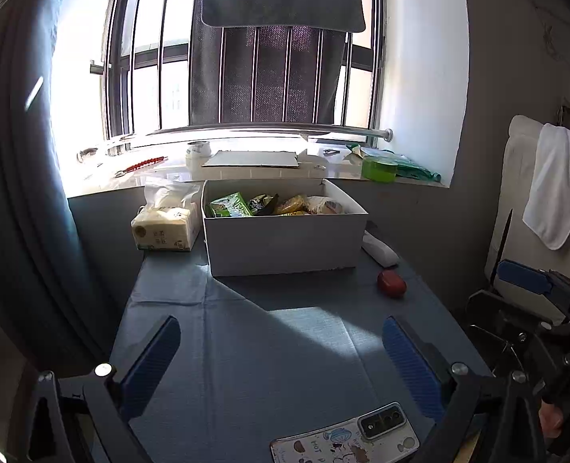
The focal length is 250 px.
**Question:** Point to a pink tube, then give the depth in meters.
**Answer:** I'd need a view that shows the pink tube, and this one doesn't.

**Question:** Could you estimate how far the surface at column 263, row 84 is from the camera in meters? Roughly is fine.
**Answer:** around 0.84 metres

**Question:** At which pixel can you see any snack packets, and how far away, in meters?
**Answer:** column 272, row 205, 0.51 metres

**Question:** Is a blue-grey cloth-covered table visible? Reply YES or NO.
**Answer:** YES

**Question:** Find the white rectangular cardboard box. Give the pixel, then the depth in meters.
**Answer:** column 284, row 244, 0.42 metres

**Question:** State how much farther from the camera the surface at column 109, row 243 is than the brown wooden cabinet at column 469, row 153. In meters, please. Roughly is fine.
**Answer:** No brown wooden cabinet in view, so I can't say.

